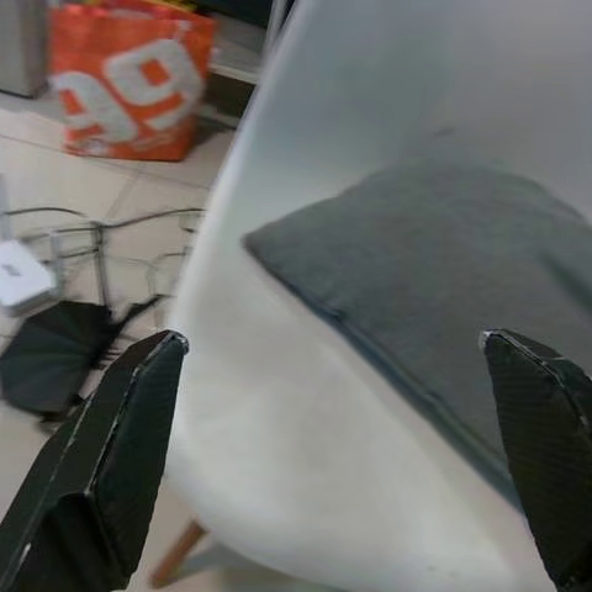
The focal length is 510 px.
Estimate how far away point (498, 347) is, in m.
0.11
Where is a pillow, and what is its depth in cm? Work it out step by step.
Position in the image: (426, 258)
Endpoints: (436, 421), (562, 203)
Span in pixels = sqrt((562 - 436)^2 + (421 - 203)^2) = 252 px
True span: about 22.6 cm
Depth = focal length * true span / span in pixels = 510 * 22.6 / 252 = 45.7 cm
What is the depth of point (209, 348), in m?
0.41
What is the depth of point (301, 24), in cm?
46.5
